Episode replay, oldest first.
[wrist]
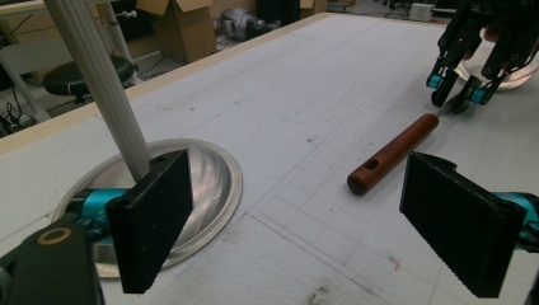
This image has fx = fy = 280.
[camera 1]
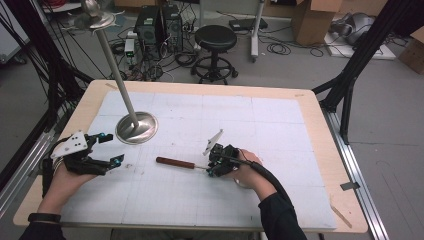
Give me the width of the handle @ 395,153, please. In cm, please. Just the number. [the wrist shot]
1.7

